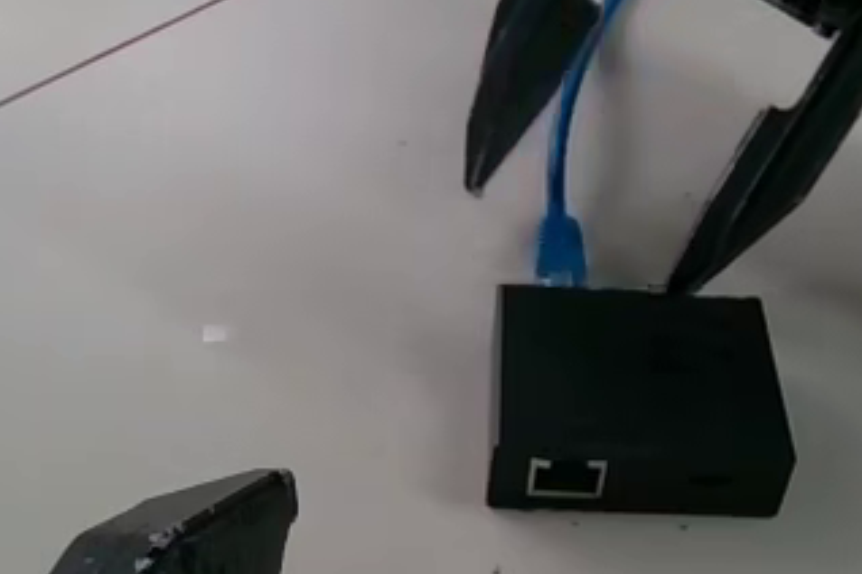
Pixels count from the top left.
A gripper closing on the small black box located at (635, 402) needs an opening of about 5.4 centimetres.
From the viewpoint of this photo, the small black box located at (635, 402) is 20.0 centimetres away.
